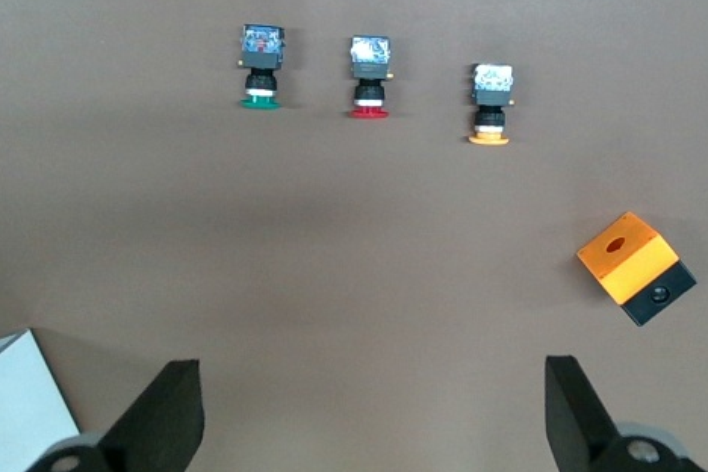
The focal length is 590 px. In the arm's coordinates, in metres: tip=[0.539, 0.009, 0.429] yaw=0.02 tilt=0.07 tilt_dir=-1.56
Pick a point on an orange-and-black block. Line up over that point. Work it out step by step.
Orange-and-black block: at (636, 265)
Where the gripper would land: (397, 133)
Offset right in the image ≈ 0.222 m
Offset up in the image ≈ -0.116 m
Image right, in the arm's axes = (cos(yaw), sin(yaw)) = (cos(0.02), sin(0.02)) = (1.000, 0.020)
Image up, in the arm's axes = (-sin(yaw), cos(yaw)) = (-0.020, 1.000)
Move = offset right × image right + offset up × image up = 0.222 × (1.000, 0.020) + (-0.116) × (-0.020, 1.000) = (0.224, -0.112) m
Target = tip + move = (0.539, 0.009) + (0.224, -0.112) = (0.763, -0.103) m
Distance to move = √(0.224² + (-0.112)²) = 0.250 m
Already lined up (within 0.02 m)? 0.250 ≥ 0.02, so no
